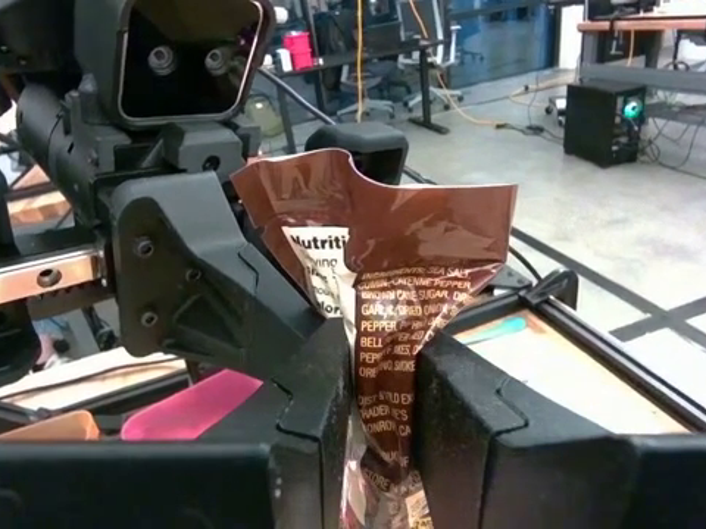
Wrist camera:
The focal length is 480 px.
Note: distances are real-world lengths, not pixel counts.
The vector from the spot at column 667, row 271 to the spot at column 669, row 229 has a length of 0.41 m.
The camera sees the spot at column 680, row 304 at a depth of 1.90 m.
The spot at column 669, row 229 appears at a camera distance of 2.40 m.
